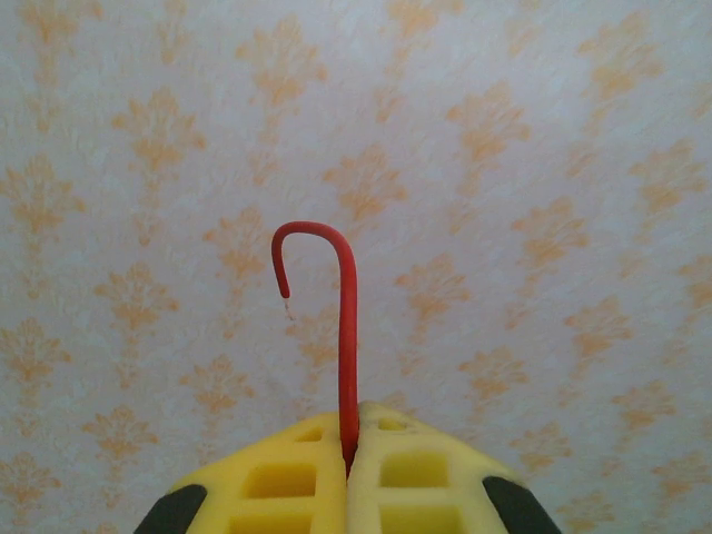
- How far is the spot at pixel 57,507 from the spot at pixel 186,357?
A. 0.023 metres
B. 0.093 metres
C. 0.190 metres
D. 0.046 metres
- C
- Between the spot at pixel 569,295 and the spot at pixel 536,152, what's the distance?
A. 0.116 metres
B. 0.015 metres
C. 0.059 metres
D. 0.030 metres
- A
- If you measured straight from the spot at pixel 520,26 to the spot at pixel 190,429 with a ruler, what would you get?
A. 0.387 metres
B. 0.256 metres
C. 0.169 metres
D. 0.585 metres
- A
- I want to know how far the spot at pixel 520,26 is from the camera.
A. 0.196 metres
B. 0.281 metres
- B
- How much distance separates the camera from the spot at pixel 186,357?
A. 0.340 metres
B. 0.648 metres
C. 2.352 metres
D. 1.235 metres
- A
- Relative to the camera, is the spot at pixel 536,152 farther off than the spot at pixel 57,507?
A. Yes
B. No
- B
- Camera-to-spot at pixel 569,295 range?
A. 0.342 metres
B. 0.196 metres
C. 0.597 metres
D. 0.112 metres
- A
- Checking: how far is the spot at pixel 132,322 from my camera right now?
A. 0.328 metres
B. 0.158 metres
- A
